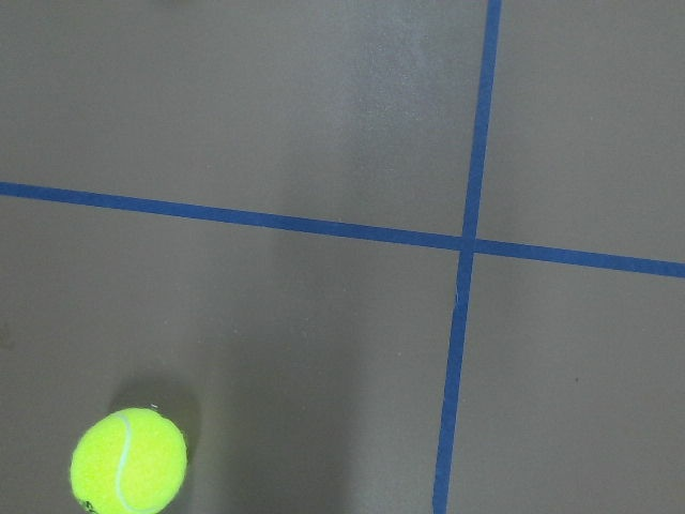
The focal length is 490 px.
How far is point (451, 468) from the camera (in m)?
0.34
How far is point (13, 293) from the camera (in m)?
0.37
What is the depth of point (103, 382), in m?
0.36
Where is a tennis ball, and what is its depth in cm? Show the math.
Location: (128, 469)
Opposite edges: (71, 460), (187, 460)
Span in the image = 187 − 71 = 116 px
True span ≈ 6.9 cm
Distance = focal length × true span ÷ span in the image = 490 × 6.9 ÷ 116 = 29.1 cm
